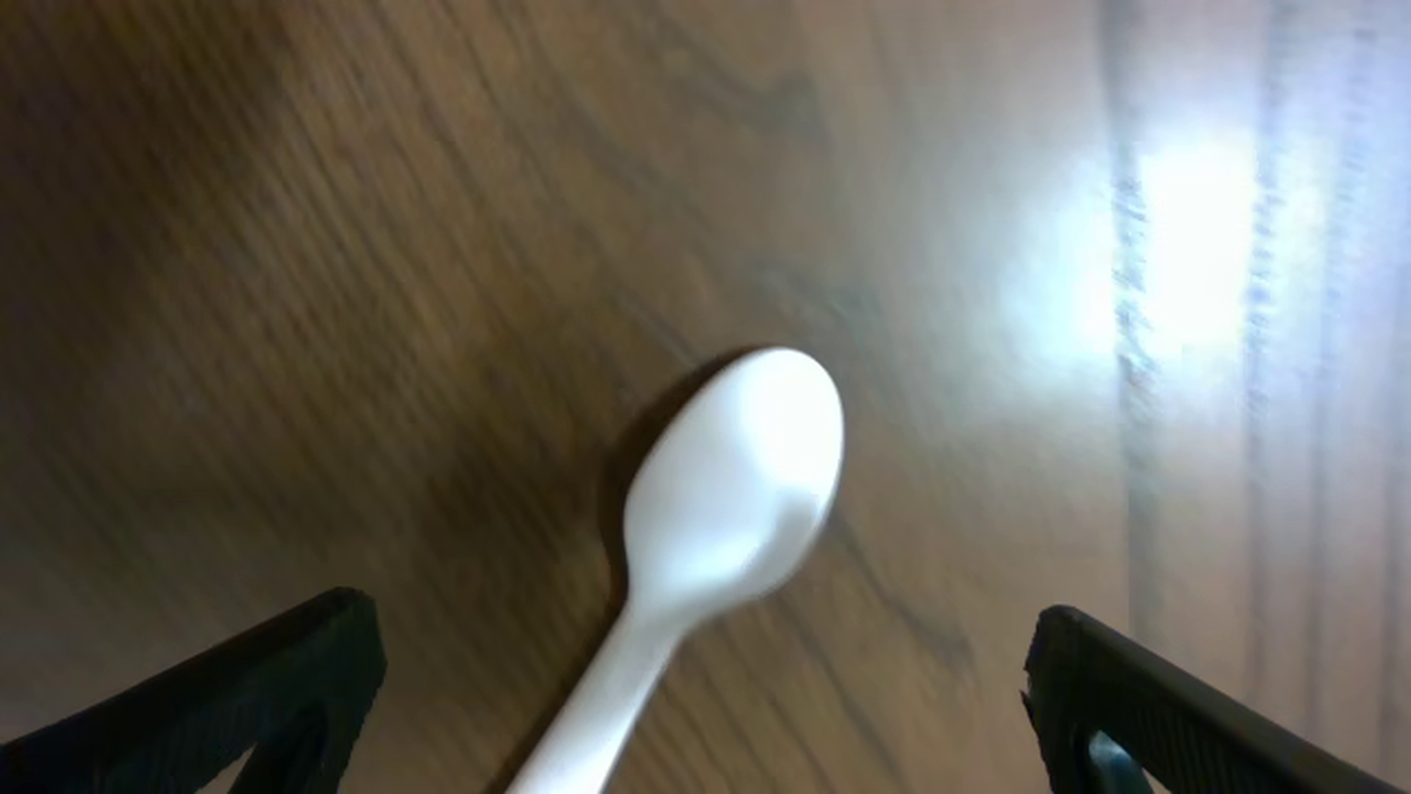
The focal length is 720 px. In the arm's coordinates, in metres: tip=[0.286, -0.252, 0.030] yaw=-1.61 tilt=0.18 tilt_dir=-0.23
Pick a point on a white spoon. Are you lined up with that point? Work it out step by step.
White spoon: at (737, 477)
Spot straight below the gripper: (692, 533)
Error right in the picture ≈ 0.008 m
Error up in the picture ≈ 0.011 m
Picture right, in the arm's axes = (cos(yaw), sin(yaw)) = (cos(-1.61), sin(-1.61)) = (-0.039, -0.999)
Picture up, in the arm's axes = (-sin(yaw), cos(yaw)) = (0.999, -0.039)
Move = error right × picture right + error up × picture up = 0.008 × (-0.039, -0.999) + 0.011 × (0.999, -0.039) = (0.011, -0.008) m
New position = tip + move = (0.286, -0.252) + (0.011, -0.008) = (0.297, -0.260) m
Length of the move = √(0.011² + (-0.008)²) = 0.014 m
Lined up (within 0.02 m)? 0.014 < 0.02, so yes
